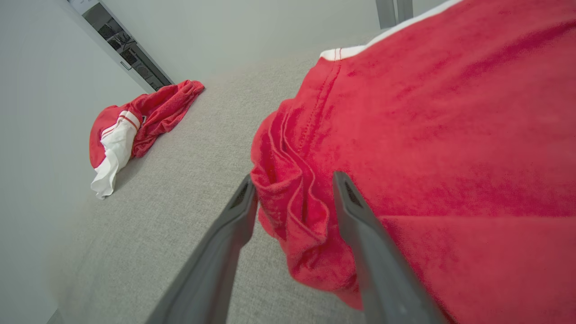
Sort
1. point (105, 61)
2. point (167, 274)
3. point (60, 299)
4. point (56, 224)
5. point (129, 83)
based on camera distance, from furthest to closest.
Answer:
point (129, 83) > point (105, 61) > point (56, 224) > point (60, 299) > point (167, 274)

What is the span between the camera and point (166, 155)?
0.314 m

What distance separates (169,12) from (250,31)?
0.325 m

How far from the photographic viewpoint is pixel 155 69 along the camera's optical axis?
932mm

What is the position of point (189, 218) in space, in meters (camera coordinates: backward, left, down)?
(-0.211, 0.094, 0.054)

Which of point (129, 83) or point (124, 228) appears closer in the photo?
point (124, 228)

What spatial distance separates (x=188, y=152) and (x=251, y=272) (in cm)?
19.5

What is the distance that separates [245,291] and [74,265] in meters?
0.291

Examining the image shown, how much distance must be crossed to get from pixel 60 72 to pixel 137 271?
0.797 m

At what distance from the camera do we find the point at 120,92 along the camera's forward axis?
78.1 centimetres

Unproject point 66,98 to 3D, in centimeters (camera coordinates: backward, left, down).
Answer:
(-66.4, 69.3, -19.6)

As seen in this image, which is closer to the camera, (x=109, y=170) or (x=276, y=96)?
(x=276, y=96)

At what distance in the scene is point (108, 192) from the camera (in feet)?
1.083

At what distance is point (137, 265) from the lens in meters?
0.213

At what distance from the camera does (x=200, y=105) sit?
0.383 metres

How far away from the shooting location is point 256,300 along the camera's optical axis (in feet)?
0.455

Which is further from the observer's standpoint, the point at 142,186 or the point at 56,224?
the point at 56,224

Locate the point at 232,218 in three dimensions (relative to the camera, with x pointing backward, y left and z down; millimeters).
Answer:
(-82, 21, 21)

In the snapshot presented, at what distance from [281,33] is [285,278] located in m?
0.701

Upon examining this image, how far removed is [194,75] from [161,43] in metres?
0.170

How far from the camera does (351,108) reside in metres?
0.141

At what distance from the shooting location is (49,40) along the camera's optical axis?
615 millimetres

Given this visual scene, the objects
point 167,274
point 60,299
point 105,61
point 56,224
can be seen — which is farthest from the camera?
point 105,61
